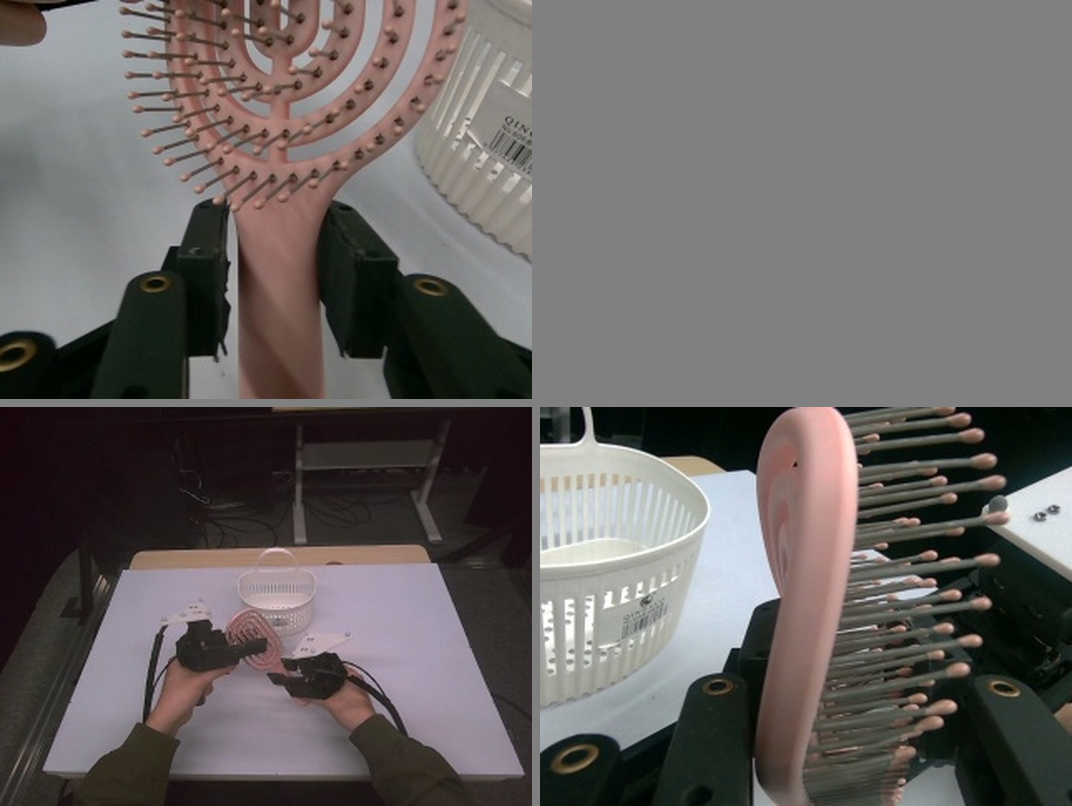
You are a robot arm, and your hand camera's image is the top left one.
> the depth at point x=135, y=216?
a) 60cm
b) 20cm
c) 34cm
b) 20cm
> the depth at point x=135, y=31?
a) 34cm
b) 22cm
a) 34cm
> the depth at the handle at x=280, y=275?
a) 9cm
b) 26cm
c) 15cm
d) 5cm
a) 9cm
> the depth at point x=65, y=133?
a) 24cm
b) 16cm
a) 24cm
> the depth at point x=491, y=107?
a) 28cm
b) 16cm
b) 16cm
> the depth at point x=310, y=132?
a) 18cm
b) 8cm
b) 8cm
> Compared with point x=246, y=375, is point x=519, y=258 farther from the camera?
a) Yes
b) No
a) Yes
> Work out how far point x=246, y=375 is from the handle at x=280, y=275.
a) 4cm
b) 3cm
b) 3cm
